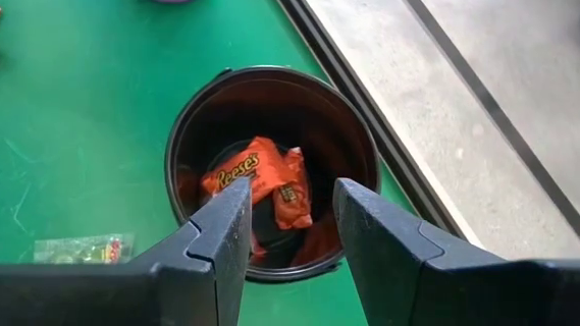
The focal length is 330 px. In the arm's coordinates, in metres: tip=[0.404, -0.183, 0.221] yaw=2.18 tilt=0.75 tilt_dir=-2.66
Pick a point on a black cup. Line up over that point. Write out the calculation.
Black cup: at (268, 102)
Spot straight below the gripper: (254, 246)
Gap right in the picture ≈ 0.004 m
Gap up in the picture ≈ 0.112 m
Picture right, in the arm's axes = (cos(yaw), sin(yaw)) = (cos(2.18), sin(2.18)) = (-0.572, 0.820)
Picture up, in the arm's axes = (-sin(yaw), cos(yaw)) = (-0.820, -0.572)
Move = gap right * picture right + gap up * picture up = 0.004 * (-0.572, 0.820) + 0.112 * (-0.820, -0.572) = (-0.094, -0.061) m
Target = tip + move = (0.404, -0.183) + (-0.094, -0.061) = (0.310, -0.244) m
Distance to move = sqrt((-0.094)^2 + (-0.061)^2) = 0.112 m
Already lined up (within 0.02 m)? 0.112 >= 0.02, so no
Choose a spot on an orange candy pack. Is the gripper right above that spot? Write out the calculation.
Orange candy pack: at (291, 194)
Spot straight below the gripper: (254, 246)
Gap right in the picture ≈ 0.031 m
Gap up in the picture ≈ 0.045 m
Picture right, in the arm's axes = (cos(yaw), sin(yaw)) = (cos(2.18), sin(2.18)) = (-0.572, 0.820)
Picture up, in the arm's axes = (-sin(yaw), cos(yaw)) = (-0.820, -0.572)
Move = gap right * picture right + gap up * picture up = 0.031 * (-0.572, 0.820) + 0.045 * (-0.820, -0.572) = (-0.055, 0.000) m
Target = tip + move = (0.404, -0.183) + (-0.055, 0.000) = (0.349, -0.183) m
Distance to move = sqrt((-0.055)^2 + 0.000^2) = 0.055 m
Lined up (within 0.02 m)? 0.055 >= 0.02, so no
